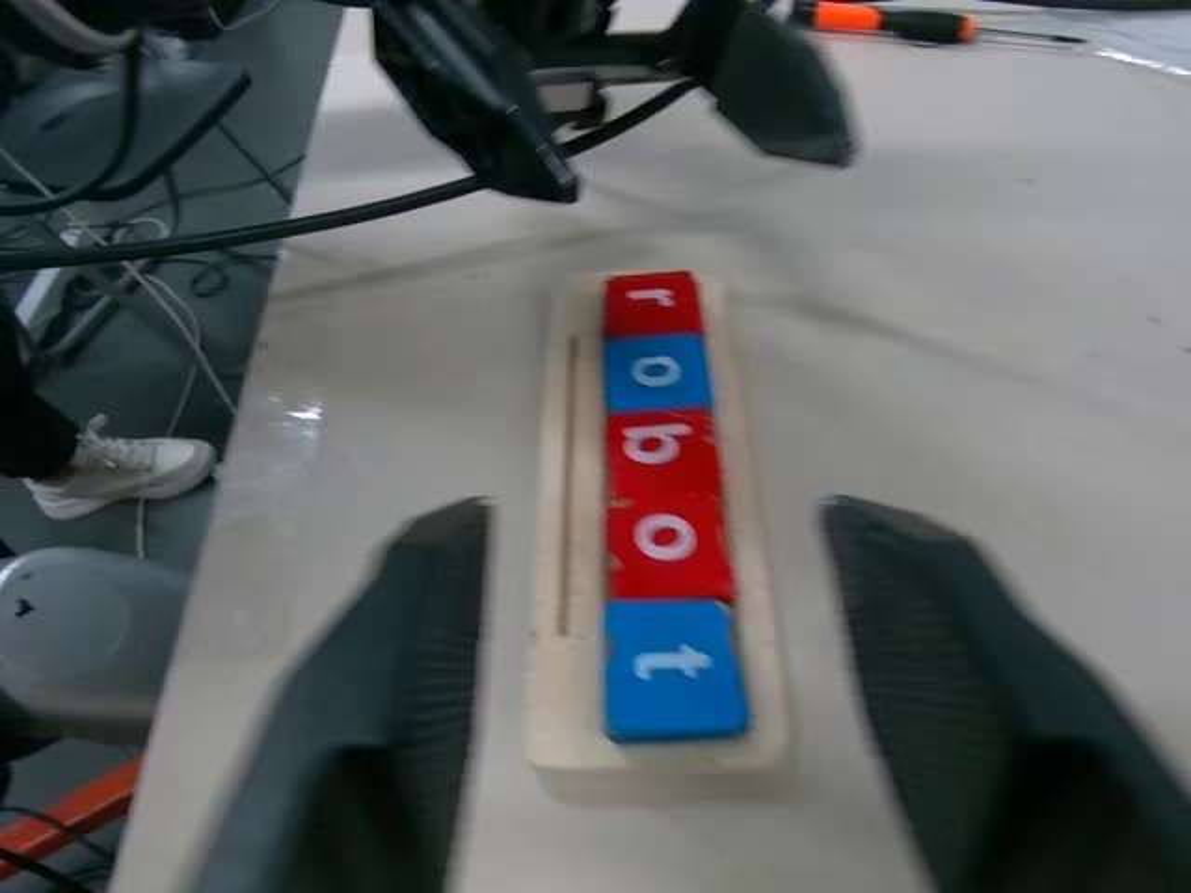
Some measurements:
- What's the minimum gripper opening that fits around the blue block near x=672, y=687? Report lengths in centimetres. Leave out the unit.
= 3.0
